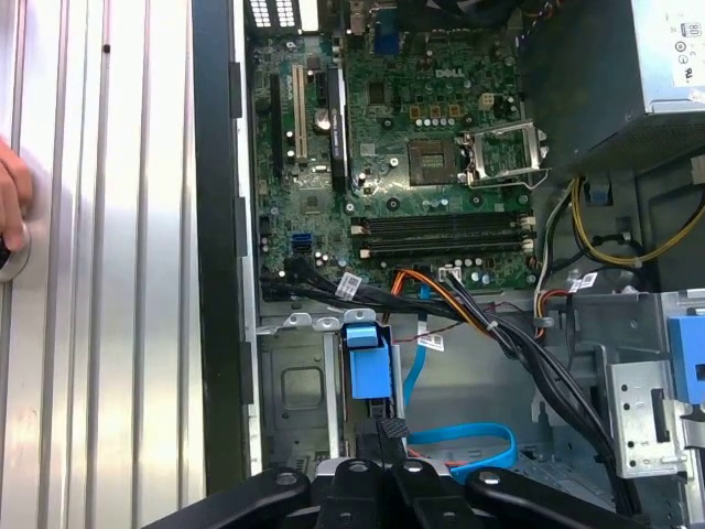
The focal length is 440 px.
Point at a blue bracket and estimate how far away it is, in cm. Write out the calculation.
Position in the image: (686, 330)
Edge pixels: (686, 316), (686, 401)
Span in the image = 401 - 316 = 85 px
Physical span ≈ 4.5 cm
Distance = focal length · physical span / span in the image = 440 · 4.5 / 85 = 23.3 cm
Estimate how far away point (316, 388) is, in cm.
39.0
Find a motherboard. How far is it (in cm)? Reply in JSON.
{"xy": [364, 116], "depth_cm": 40.3}
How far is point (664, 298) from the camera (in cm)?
24.3
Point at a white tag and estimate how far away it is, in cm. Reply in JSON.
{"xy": [348, 285], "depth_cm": 31.3}
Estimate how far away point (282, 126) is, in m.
0.395
